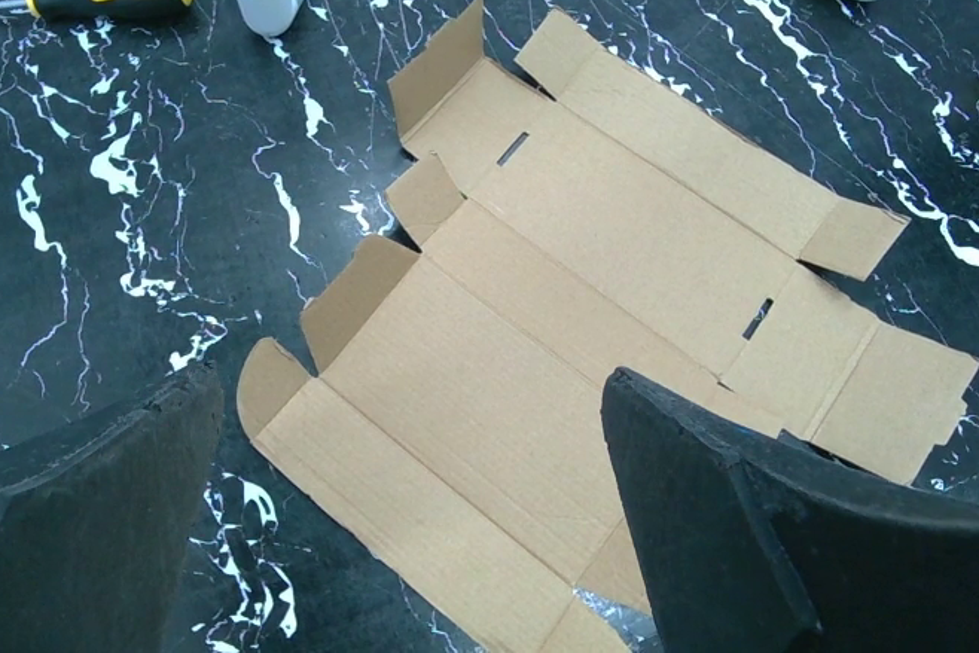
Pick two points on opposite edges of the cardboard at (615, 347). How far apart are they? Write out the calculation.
True size ≈ 32.6 cm
Opposite edges: (452, 618), (741, 140)
Size in the image = √((741 − 452)² + (618 − 140)²) = 559 px
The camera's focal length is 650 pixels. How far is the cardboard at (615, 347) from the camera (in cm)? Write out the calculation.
Distance from the camera = focal length × true size ÷ size in the image = 650 × 32.6 ÷ 559 = 37.9 cm
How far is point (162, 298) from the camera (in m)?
0.365
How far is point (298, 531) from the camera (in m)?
0.328
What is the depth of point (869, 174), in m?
0.400
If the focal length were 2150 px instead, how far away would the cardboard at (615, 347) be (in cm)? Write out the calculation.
Distance from the camera = focal length × true size ÷ size in the image = 2150 × 32.6 ÷ 559 = 125.4 cm
